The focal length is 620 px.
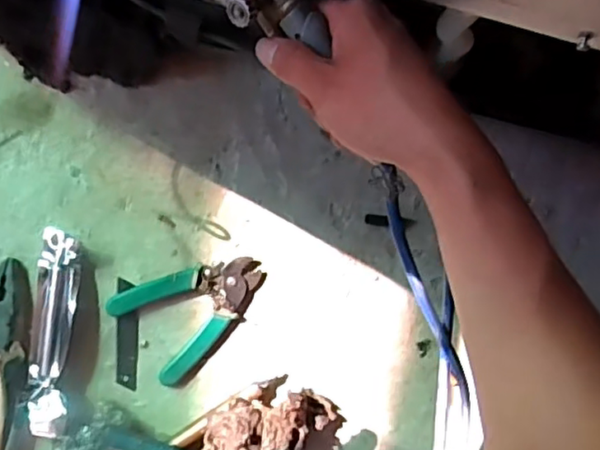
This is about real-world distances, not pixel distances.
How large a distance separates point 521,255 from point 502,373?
0.072 m

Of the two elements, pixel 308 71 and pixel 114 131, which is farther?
pixel 114 131

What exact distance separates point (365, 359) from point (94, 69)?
364mm

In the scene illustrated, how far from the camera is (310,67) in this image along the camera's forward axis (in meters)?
0.343

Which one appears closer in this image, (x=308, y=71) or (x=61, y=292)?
(x=308, y=71)

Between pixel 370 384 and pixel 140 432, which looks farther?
pixel 370 384

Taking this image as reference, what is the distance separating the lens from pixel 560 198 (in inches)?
23.98

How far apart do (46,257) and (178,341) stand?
137 millimetres

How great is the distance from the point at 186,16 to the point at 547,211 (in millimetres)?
390

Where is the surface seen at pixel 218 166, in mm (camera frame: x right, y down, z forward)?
(-75, -54, 570)

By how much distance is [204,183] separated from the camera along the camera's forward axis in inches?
22.37

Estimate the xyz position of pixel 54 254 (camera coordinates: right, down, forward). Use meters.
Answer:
(-0.212, 0.025, 0.533)

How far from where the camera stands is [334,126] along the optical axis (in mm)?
339

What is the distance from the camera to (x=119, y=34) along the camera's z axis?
20.80 inches

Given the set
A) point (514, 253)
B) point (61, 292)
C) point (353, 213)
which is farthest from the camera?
point (353, 213)

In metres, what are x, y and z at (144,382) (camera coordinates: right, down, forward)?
(-0.140, 0.143, 0.557)

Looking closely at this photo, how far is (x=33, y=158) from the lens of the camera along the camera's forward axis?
0.541m

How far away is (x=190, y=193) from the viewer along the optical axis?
56.5 cm

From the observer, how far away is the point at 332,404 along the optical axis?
581 mm

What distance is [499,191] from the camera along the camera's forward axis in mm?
317

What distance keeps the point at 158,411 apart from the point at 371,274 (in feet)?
0.765

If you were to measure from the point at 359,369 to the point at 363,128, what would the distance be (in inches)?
12.52

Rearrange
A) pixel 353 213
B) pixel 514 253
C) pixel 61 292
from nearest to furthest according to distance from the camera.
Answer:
1. pixel 514 253
2. pixel 61 292
3. pixel 353 213
